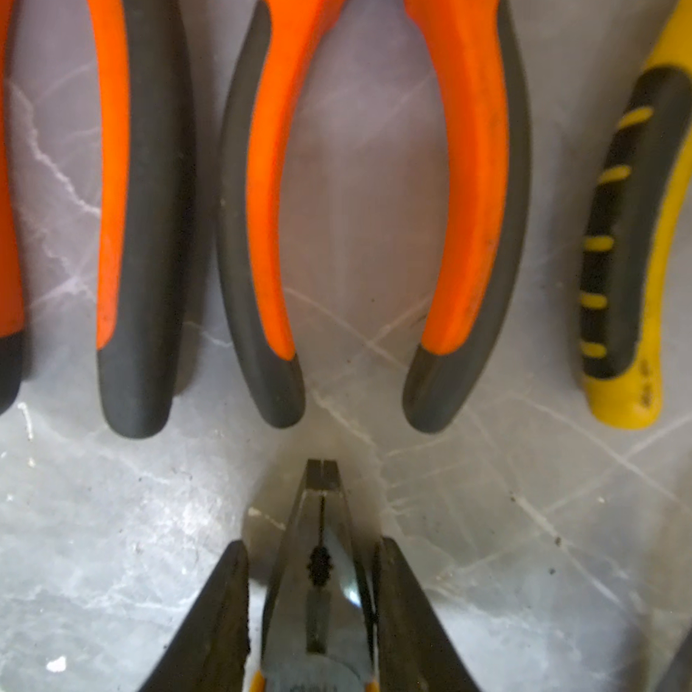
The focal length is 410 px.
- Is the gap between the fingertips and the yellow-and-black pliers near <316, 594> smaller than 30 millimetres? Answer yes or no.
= Yes.
